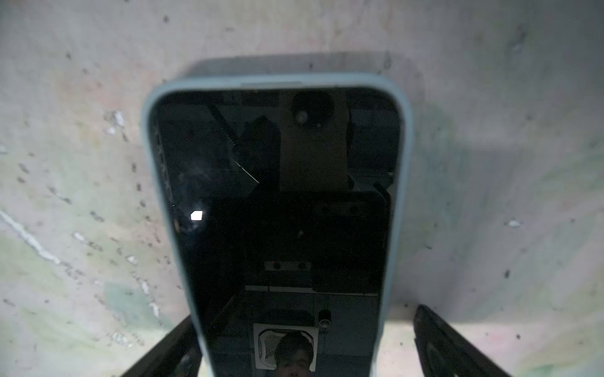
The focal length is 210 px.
* **the spot at pixel (x=103, y=346) depth estimate (inches):** 4.0
* **sensor-to-spot at pixel (x=488, y=256) distance (inches):** 3.4
* **farther of the spot at pixel (x=507, y=291) and the spot at pixel (x=350, y=63):** spot at pixel (x=507, y=291)
* **the spot at pixel (x=268, y=316) range from camera (inches):** 3.3
* **depth of the spot at pixel (x=478, y=188) (inches):** 3.0
* **sensor-to-spot at pixel (x=262, y=310) distance (inches):** 3.3
* **dist the spot at pixel (x=488, y=256) to the spot at pixel (x=103, y=346) (inches):** 7.0
